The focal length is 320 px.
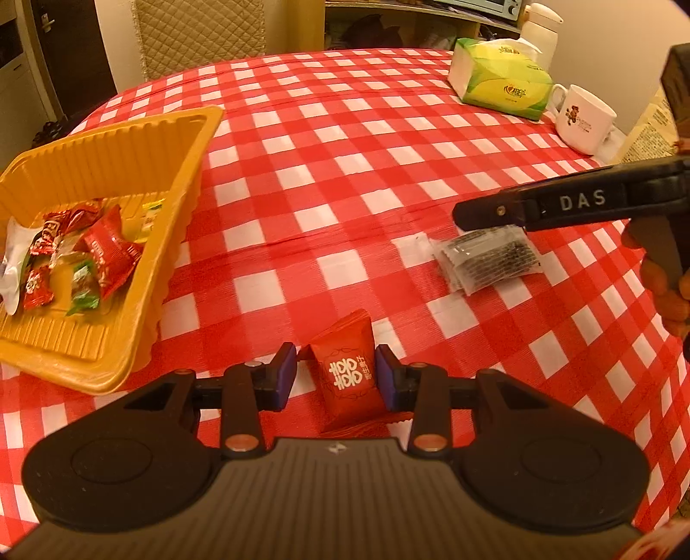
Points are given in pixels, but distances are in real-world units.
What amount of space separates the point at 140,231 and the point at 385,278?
0.191m

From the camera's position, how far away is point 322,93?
1.181 feet

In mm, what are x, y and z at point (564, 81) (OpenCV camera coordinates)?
(876, -734, 839)

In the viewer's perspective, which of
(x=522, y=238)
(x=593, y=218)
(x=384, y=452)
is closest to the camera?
(x=384, y=452)

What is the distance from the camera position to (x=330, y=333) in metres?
0.148

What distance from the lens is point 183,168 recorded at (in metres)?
0.167

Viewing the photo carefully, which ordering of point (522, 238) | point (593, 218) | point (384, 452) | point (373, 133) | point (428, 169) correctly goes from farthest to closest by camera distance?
point (373, 133) → point (428, 169) → point (522, 238) → point (593, 218) → point (384, 452)

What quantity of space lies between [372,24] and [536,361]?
1316 millimetres

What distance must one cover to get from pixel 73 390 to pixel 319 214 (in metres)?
0.218

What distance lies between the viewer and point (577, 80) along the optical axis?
2.554 feet

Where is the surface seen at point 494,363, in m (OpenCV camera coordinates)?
(0.097, 0.057, 0.176)

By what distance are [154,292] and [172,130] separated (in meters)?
0.137

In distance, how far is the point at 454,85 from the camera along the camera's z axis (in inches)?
15.67

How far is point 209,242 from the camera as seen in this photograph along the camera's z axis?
8.51 inches

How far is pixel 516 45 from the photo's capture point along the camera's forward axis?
0.316 meters

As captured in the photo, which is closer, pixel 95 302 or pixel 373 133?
pixel 95 302

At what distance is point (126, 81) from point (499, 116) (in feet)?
4.259

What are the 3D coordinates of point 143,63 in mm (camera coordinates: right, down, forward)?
(-617, -665, 723)

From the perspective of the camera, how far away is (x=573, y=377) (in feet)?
0.552

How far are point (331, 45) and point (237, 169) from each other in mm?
1093

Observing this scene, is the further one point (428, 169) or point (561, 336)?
point (428, 169)

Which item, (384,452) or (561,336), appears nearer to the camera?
(384,452)

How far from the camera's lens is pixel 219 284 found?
0.645ft
